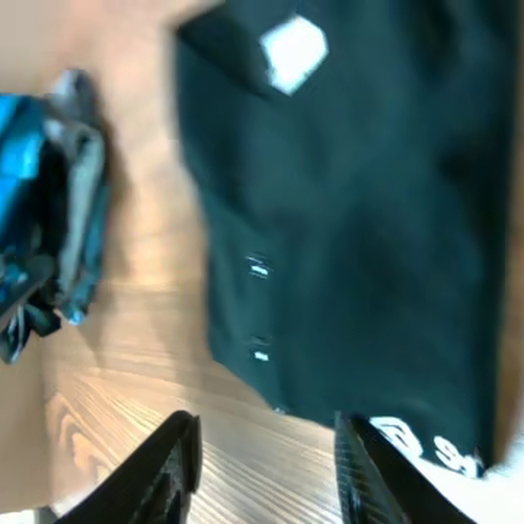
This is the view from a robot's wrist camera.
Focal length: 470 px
Q: The black cloth near (351, 172) on the left side of the tool? True or false?
A: false
Q: Given the gripper's current pointing direction, how far ahead of the fingertips is the black cloth near (351, 172)?
A: 12.2 centimeters
Q: End effector frame, image vertical: up or down toward the black cloth near (351, 172)?
A: up
